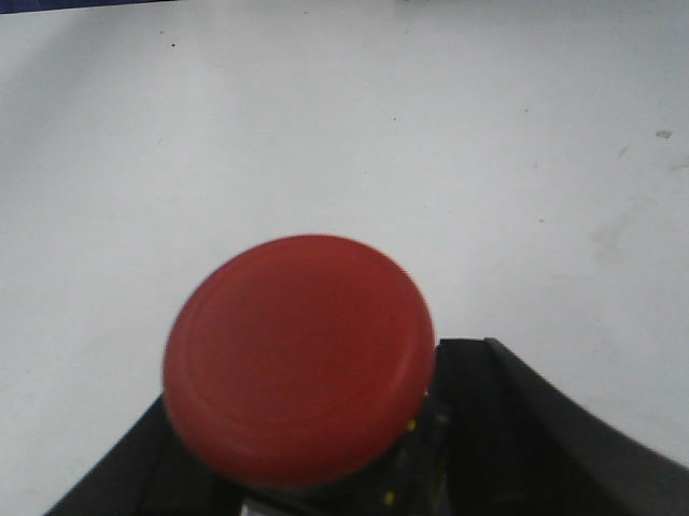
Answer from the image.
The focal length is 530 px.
Measured across, the red button at (297,373) comes to 3.9 centimeters.
